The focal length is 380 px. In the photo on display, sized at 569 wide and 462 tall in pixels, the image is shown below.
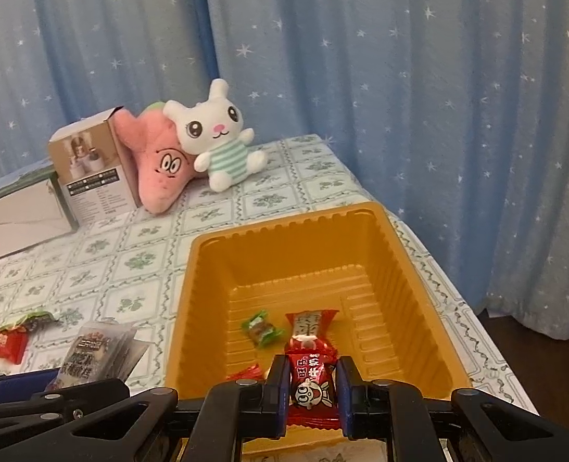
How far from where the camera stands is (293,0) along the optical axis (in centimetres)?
71.6

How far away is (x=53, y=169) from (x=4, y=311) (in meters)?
0.280

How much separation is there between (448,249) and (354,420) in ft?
3.284

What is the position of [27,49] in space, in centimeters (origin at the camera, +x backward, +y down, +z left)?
(-78.7, -49.8, 68.3)

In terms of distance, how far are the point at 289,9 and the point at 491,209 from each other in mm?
731

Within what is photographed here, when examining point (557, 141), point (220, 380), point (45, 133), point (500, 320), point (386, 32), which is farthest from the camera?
point (500, 320)

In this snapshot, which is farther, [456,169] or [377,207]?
[456,169]

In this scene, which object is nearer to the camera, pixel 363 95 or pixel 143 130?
pixel 143 130

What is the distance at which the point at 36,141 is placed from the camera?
0.923 meters

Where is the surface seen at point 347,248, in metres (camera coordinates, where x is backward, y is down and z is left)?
(-0.432, 0.019, -0.070)

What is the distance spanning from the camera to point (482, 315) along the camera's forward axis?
1200mm

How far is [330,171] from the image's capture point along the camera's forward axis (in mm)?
656

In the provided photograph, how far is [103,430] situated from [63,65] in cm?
108.8

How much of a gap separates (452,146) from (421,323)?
69.1 centimetres

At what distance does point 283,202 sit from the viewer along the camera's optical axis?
0.590m

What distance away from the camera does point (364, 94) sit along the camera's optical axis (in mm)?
843

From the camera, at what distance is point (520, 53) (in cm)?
72.3

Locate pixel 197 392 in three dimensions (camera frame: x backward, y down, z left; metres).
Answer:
(-0.285, 0.126, 0.071)

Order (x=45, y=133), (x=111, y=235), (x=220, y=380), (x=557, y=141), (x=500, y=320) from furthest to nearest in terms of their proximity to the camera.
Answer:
(x=500, y=320) → (x=45, y=133) → (x=557, y=141) → (x=111, y=235) → (x=220, y=380)

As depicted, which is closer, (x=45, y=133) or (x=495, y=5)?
(x=495, y=5)

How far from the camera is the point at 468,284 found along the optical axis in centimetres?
109.6

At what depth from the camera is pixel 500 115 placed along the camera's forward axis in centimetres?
81.2

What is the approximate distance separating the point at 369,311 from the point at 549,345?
109.2cm
